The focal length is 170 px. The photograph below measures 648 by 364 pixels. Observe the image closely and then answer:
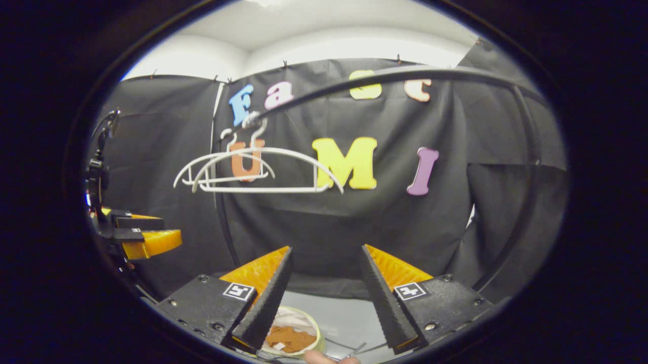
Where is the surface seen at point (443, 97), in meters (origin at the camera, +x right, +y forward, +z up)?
(0.759, 0.676, 0.648)

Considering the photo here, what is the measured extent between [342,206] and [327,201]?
3.55 inches

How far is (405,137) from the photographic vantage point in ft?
2.551

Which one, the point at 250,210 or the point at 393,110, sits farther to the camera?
the point at 250,210

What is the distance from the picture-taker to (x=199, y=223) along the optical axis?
2.605 ft

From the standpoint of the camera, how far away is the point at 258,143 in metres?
0.878

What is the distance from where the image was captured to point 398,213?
0.861 metres

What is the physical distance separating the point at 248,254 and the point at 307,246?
0.524 metres

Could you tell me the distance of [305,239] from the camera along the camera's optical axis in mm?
988

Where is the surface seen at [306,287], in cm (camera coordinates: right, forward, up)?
(-15.7, 112.4, -98.6)

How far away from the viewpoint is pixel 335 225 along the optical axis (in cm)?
93.7

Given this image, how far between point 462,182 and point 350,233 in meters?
0.823

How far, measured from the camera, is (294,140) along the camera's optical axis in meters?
0.839

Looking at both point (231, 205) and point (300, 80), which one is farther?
point (231, 205)

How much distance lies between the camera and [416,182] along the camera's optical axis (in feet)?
2.622

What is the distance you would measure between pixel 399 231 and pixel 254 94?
1349 mm

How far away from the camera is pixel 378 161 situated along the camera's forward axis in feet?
2.711

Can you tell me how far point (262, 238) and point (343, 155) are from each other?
0.841 meters

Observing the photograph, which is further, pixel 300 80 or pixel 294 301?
pixel 294 301

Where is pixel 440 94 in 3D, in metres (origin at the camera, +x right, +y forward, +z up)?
(0.744, 0.680, 0.673)

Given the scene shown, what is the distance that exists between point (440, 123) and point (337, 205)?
831mm
